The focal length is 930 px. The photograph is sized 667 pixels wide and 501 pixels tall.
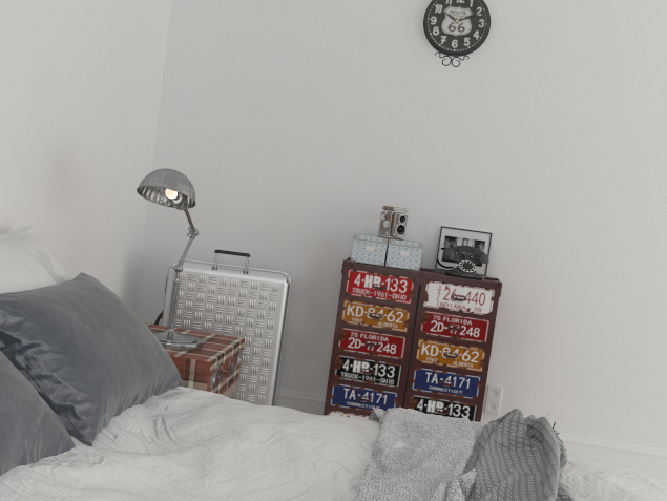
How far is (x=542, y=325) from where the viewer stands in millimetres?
4641

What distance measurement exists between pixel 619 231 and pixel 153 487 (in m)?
3.14

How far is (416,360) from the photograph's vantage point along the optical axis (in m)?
4.43

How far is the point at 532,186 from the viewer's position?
461 centimetres

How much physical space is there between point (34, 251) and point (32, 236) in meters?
0.21

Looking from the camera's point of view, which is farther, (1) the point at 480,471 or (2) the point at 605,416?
(2) the point at 605,416

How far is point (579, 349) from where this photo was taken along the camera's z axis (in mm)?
4626

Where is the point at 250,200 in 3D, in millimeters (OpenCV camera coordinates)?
(-425, -257, 4763)

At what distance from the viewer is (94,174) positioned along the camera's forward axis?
4.00 meters

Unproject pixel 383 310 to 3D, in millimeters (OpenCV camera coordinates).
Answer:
(240, 286, 4433)

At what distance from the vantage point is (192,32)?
4.76m

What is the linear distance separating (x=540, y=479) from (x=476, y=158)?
8.00ft

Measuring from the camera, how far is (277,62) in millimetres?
4717

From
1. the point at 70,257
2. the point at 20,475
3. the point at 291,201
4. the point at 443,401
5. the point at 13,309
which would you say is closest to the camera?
the point at 20,475

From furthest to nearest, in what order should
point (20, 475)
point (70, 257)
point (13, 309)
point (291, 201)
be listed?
point (291, 201)
point (70, 257)
point (13, 309)
point (20, 475)

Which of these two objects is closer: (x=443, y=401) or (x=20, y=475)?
(x=20, y=475)

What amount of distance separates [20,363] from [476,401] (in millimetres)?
2597

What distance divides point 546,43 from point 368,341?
1.69 m

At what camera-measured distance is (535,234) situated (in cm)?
462

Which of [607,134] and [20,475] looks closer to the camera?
[20,475]

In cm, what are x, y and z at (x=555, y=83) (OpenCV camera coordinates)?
(108, -81, 458)

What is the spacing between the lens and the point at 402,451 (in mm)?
2575

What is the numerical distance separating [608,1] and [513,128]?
2.46ft
